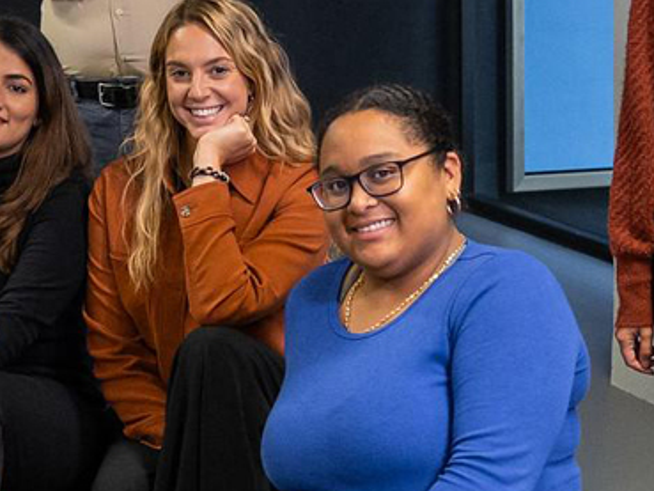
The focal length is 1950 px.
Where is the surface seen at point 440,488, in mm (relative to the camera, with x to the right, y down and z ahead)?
(124, 275, 2287)

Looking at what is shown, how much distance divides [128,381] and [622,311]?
2.66 ft

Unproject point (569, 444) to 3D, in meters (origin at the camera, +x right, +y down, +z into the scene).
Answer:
(0.28, 0.23, 2.41)

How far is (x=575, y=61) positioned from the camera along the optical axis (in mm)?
6671

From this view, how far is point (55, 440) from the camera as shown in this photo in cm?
314

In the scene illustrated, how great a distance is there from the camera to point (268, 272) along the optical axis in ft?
9.88

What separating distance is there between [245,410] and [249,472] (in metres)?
0.09

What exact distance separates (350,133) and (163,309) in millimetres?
827

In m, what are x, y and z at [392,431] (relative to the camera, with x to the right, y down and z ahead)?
(0.07, 0.22, 2.33)

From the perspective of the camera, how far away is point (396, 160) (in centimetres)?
237

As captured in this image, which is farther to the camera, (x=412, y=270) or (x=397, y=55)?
(x=397, y=55)

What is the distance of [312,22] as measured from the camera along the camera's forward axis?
5708 millimetres

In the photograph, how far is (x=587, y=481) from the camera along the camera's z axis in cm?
445

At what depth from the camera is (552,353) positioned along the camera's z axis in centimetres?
234

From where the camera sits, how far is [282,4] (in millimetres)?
5611

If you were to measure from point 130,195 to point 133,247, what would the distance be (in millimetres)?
111

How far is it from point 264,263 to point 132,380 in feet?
1.14

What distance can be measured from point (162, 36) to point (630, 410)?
94.3 inches

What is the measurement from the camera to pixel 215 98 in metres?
3.12
